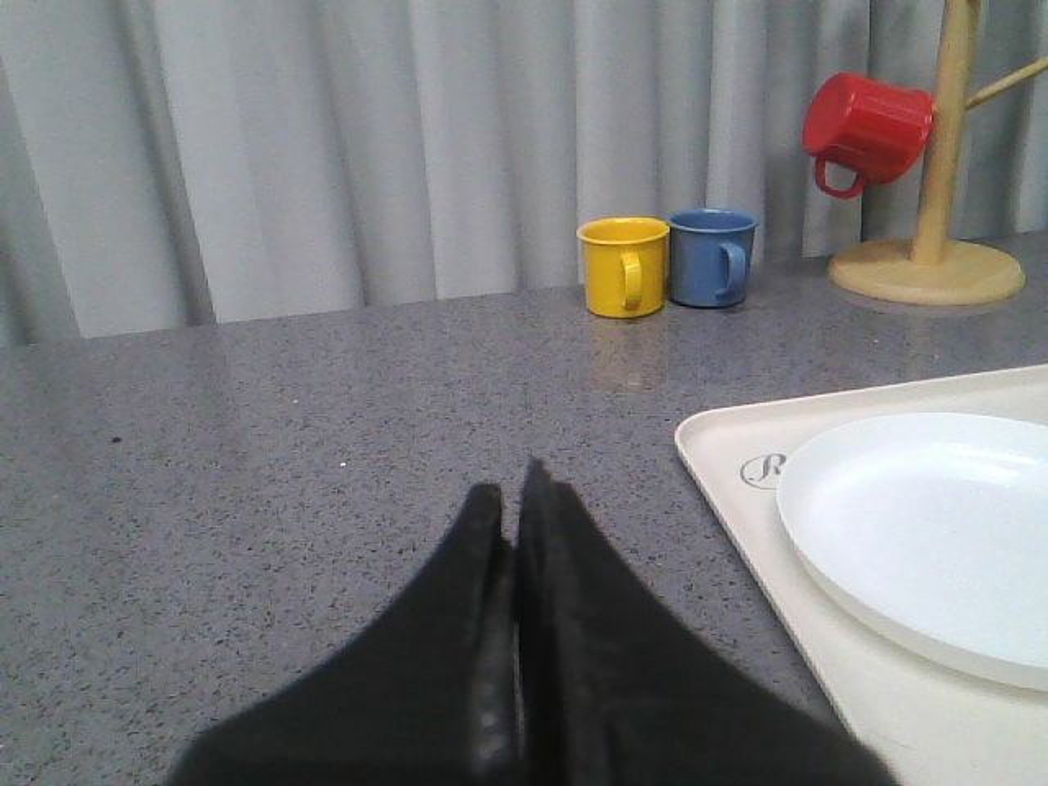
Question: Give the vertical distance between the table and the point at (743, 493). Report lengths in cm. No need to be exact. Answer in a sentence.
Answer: Its height is 0 cm.

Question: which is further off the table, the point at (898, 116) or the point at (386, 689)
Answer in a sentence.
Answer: The point at (386, 689) is higher.

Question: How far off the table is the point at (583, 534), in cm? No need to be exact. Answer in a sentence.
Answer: Its height is 18 cm.

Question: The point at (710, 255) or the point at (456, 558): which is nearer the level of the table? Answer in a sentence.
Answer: The point at (710, 255) is lower.

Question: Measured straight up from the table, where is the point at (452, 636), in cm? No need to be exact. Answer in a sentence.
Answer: Its height is 19 cm.

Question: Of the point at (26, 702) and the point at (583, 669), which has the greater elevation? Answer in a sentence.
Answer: The point at (583, 669) is higher.

